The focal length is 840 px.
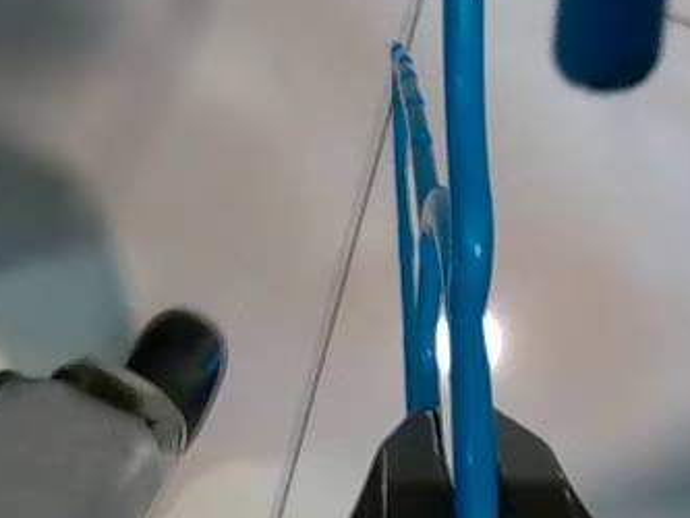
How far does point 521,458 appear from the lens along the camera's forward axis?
0.08 metres

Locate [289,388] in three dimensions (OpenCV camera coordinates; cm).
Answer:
(-4.2, 9.9, 63.2)

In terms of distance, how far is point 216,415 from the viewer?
0.63m

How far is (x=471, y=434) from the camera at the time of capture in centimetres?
7.6

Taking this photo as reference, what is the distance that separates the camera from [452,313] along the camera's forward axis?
3.25 inches

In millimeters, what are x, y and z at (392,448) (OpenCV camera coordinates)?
(5, 20, 85)

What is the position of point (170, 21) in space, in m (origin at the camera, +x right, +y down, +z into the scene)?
(-0.121, -0.165, 0.607)

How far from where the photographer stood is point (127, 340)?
62.1 cm

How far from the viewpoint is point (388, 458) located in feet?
0.27

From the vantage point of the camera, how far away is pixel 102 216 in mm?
615

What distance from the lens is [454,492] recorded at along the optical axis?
7.6 centimetres

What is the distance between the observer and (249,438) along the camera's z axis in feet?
2.07
